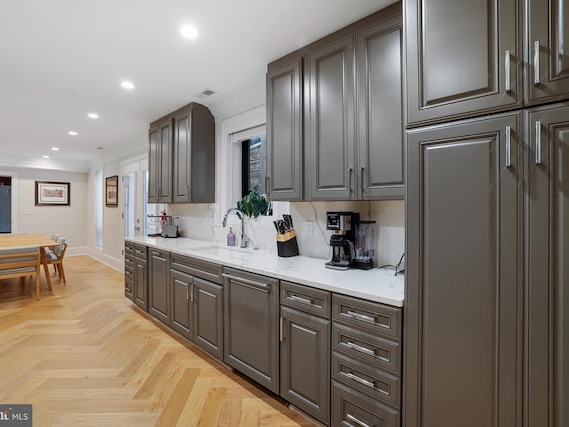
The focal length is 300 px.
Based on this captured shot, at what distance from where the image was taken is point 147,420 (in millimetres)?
1847

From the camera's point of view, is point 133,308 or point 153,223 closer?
point 133,308

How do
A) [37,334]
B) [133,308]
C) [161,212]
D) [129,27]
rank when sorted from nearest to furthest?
[129,27] → [37,334] → [133,308] → [161,212]

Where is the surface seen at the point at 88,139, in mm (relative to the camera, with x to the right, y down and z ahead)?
(-3617, -1364, 5505)

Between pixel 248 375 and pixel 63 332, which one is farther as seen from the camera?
pixel 63 332

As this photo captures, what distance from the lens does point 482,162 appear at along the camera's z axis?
3.91 feet

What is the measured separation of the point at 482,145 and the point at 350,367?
123 cm

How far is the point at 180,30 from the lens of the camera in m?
2.10

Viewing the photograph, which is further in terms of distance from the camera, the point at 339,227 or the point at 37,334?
the point at 37,334

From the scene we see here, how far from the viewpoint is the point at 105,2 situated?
1.81 metres

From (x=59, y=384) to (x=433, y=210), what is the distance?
2789 mm

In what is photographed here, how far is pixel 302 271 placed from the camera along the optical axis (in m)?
1.99

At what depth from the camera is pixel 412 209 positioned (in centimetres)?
137

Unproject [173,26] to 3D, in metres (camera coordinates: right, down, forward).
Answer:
(-0.77, -1.29, 2.06)

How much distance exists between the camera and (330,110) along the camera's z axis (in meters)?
2.06

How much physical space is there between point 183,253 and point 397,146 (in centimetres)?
206

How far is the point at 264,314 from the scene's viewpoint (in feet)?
6.62

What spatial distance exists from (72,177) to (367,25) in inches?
343

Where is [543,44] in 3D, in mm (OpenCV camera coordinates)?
(920, -600, 1070)

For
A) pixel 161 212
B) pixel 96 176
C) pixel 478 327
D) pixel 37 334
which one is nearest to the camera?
pixel 478 327

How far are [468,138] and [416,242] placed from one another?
0.48 m

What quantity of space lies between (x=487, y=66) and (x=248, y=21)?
1.51m

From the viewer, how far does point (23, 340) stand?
294cm
